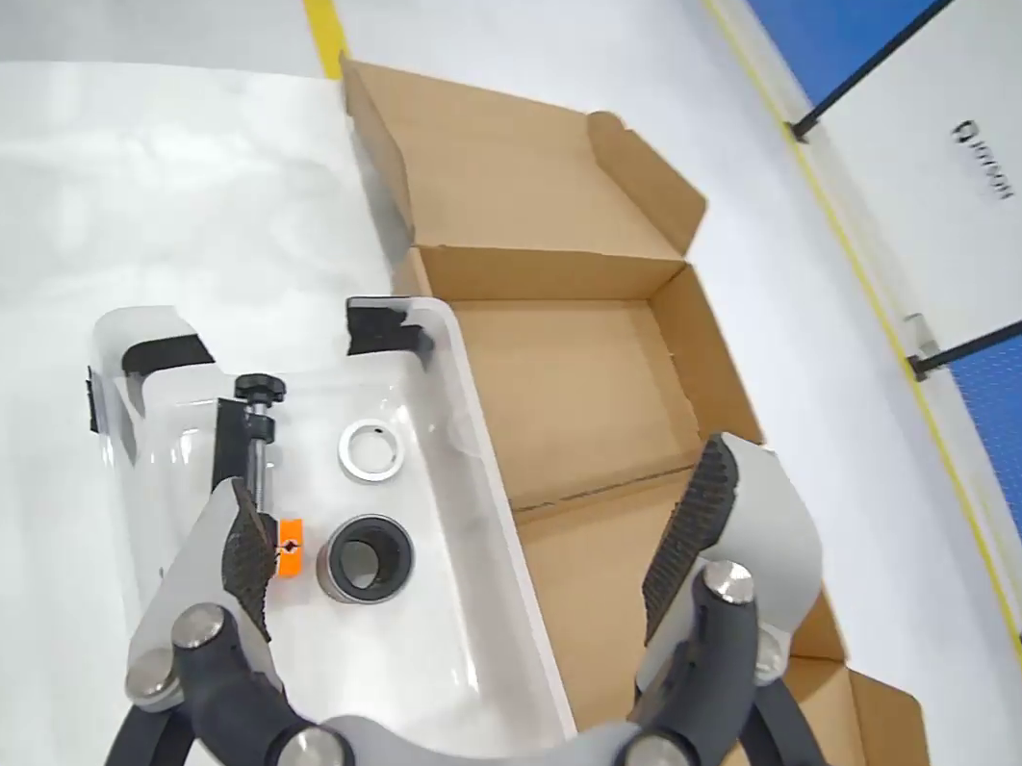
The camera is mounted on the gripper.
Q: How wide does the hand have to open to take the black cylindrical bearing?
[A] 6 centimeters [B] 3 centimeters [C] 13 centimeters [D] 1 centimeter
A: A
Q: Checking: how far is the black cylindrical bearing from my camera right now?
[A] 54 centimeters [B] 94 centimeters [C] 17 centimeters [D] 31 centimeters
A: D
